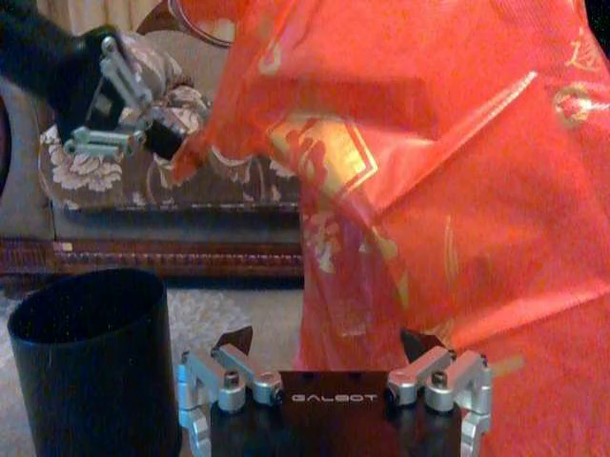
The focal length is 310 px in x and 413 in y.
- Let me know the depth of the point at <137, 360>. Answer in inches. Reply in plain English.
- The point at <137, 360> sits 19.3 in from the camera.
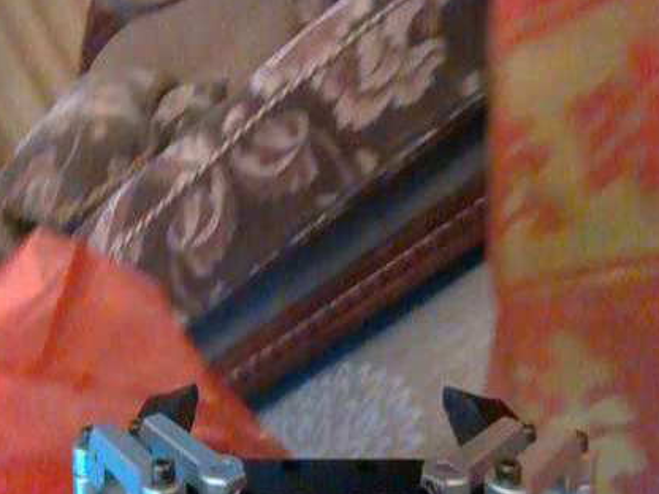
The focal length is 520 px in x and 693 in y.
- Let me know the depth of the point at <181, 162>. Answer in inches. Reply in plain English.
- The point at <181, 162> sits 34.7 in from the camera.
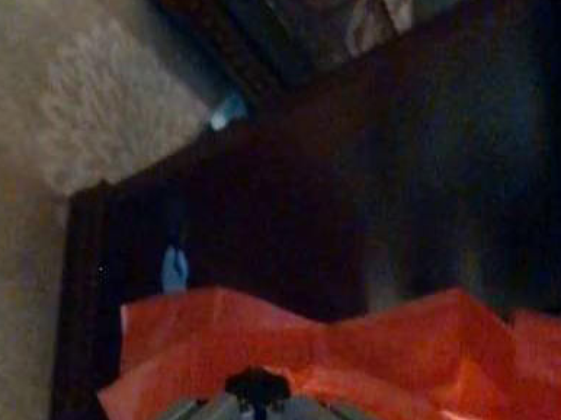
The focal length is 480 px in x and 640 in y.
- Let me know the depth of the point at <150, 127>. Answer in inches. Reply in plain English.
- The point at <150, 127> sits 34.6 in from the camera.
